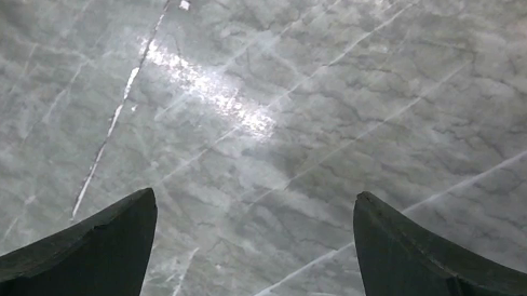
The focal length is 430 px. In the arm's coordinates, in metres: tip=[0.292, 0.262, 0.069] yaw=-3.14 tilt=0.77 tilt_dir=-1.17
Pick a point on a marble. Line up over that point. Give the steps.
Marble: at (261, 56)
Spot straight below the gripper: (298, 168)
Offset right in the picture ≈ -0.017 m
Offset up in the picture ≈ 0.052 m
Picture right, in the arm's axes = (cos(yaw), sin(yaw)) = (cos(-3.14), sin(-3.14)) = (-1.000, -0.002)
Picture up, in the arm's axes = (-sin(yaw), cos(yaw)) = (0.002, -1.000)
Move = offset right × picture right + offset up × picture up = -0.017 × (-1.000, -0.002) + 0.052 × (0.002, -1.000) = (0.017, -0.052) m
Goal = tip + move = (0.292, 0.262) + (0.017, -0.052) = (0.309, 0.210) m
Distance to move = √(0.017² + (-0.052)²) = 0.055 m
Lined up before moving (within 0.02 m)? 0.055 ≥ 0.02, so no
